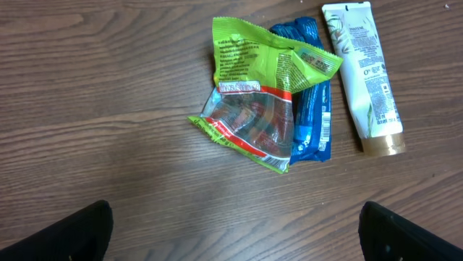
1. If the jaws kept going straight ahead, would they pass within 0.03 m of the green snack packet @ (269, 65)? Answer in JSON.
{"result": false}
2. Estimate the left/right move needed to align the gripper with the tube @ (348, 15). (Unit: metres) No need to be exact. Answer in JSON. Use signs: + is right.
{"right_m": 0.16}
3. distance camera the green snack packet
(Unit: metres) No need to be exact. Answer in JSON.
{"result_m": 0.25}
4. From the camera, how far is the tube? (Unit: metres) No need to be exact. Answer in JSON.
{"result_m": 0.31}
